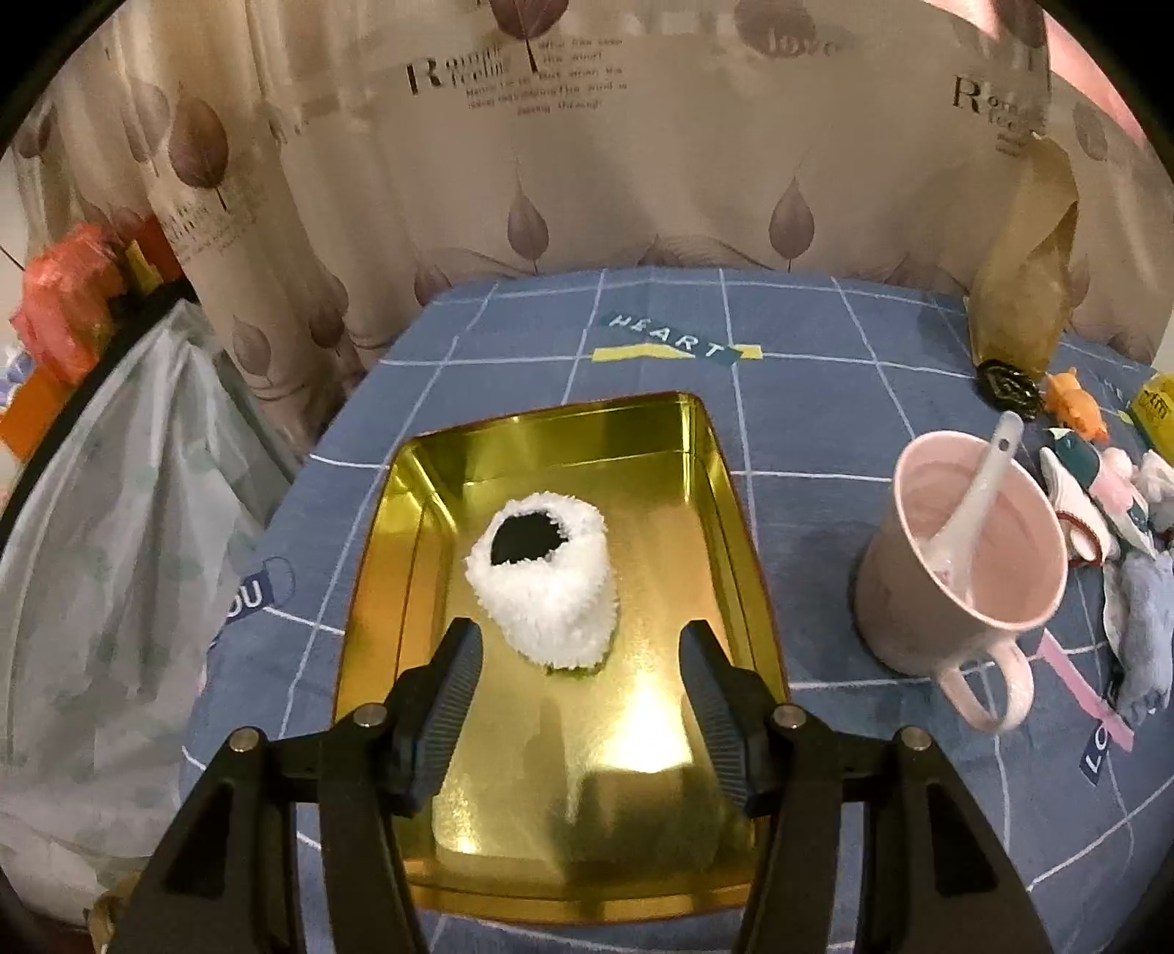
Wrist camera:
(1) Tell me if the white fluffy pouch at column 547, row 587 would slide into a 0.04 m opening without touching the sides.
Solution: nope
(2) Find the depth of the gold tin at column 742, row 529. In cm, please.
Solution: 17.4 cm
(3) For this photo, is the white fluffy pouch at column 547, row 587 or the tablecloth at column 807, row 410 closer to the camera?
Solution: the white fluffy pouch
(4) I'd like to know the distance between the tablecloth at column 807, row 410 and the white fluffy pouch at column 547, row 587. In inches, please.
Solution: 8.5 in
